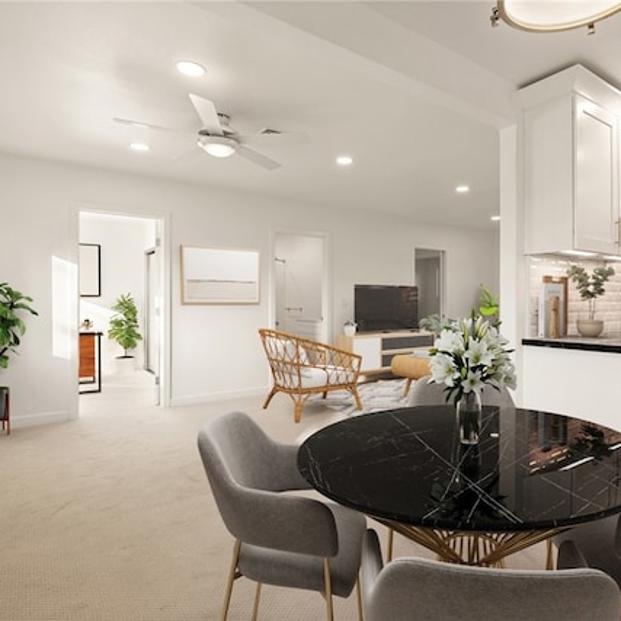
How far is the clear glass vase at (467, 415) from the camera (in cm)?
151.8
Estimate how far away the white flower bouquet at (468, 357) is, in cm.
144.5
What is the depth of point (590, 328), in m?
3.20
